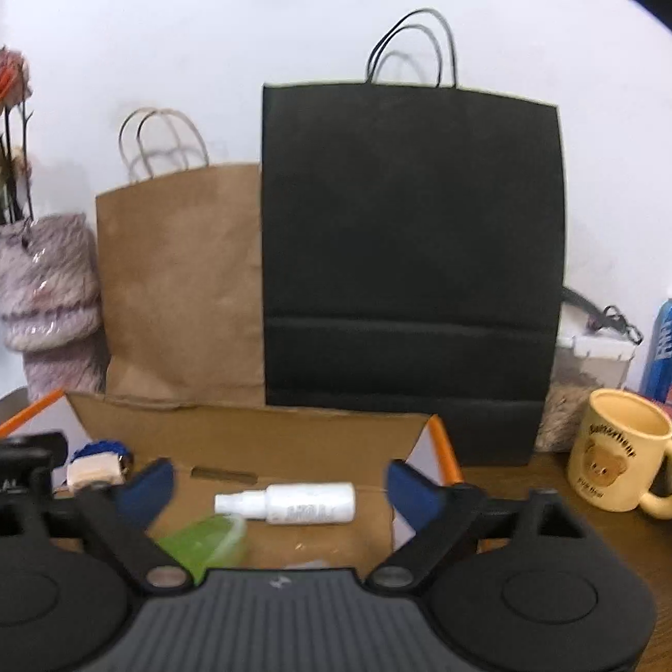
the black paper bag at 410,259 camera distance ... 27 cm
3D distance between the black paper bag at 410,259 and the white spray bottle at 289,503 ... 20 cm
required jaw opening for the white spray bottle at 289,503 ... 3 cm
